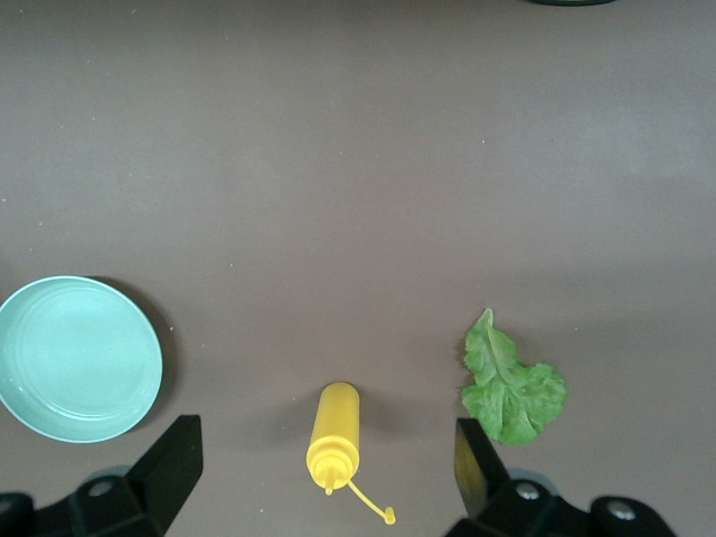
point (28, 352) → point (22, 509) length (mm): 520
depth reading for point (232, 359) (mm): 515
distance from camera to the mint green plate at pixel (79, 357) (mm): 510
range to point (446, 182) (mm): 485
